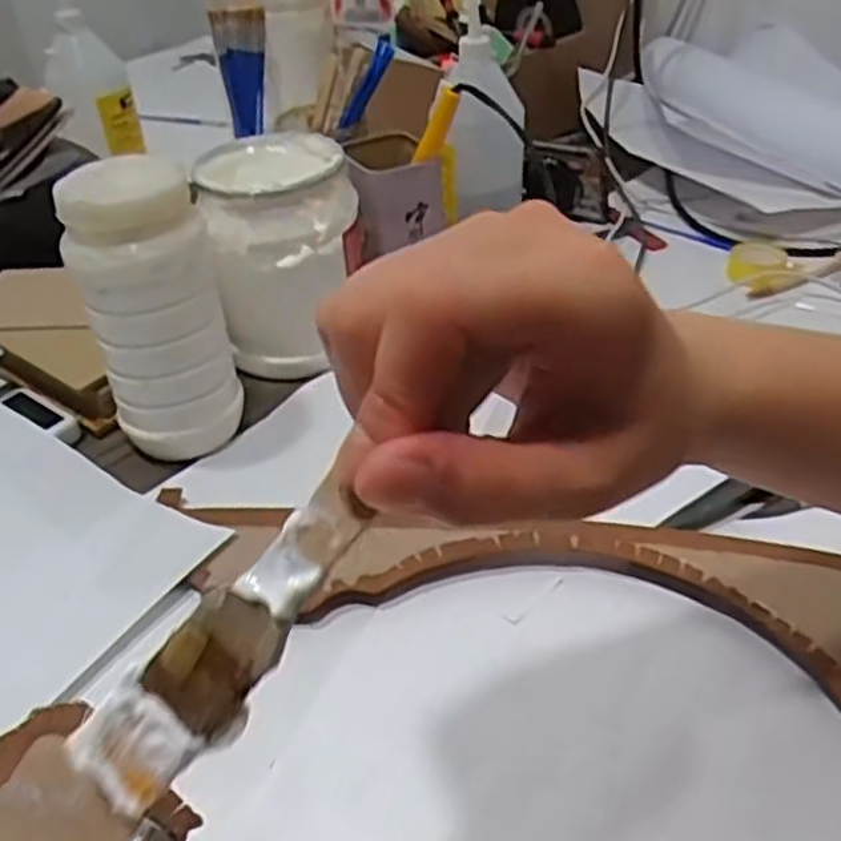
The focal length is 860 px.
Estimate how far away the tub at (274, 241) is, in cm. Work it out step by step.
Endpoints: (259, 135), (318, 374)
True size ≈ 18.2 cm
Size in pixels = √((318 − 259)² + (374 − 135)²) = 246 px
Distance = focal length × true size ÷ size in pixels = 860 × 18.2 ÷ 246 = 63.6 cm
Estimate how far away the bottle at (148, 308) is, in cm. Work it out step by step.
Endpoints: (106, 159), (205, 455)
True size ≈ 19.4 cm
Size in pixels = √((205 − 106)² + (455 − 159)²) = 312 px
Distance = focal length × true size ÷ size in pixels = 860 × 19.4 ÷ 312 = 53.5 cm
